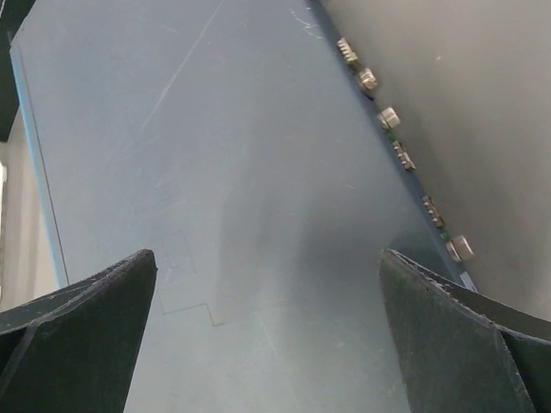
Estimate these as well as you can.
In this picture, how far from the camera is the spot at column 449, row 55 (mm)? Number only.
178
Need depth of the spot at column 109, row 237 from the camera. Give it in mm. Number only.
266
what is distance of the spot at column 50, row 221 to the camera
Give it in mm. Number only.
316
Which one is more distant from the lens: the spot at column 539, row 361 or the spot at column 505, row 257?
spot at column 505, row 257
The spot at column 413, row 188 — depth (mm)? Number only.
150
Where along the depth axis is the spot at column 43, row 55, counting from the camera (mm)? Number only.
340
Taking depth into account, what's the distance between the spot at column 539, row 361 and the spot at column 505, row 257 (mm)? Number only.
116
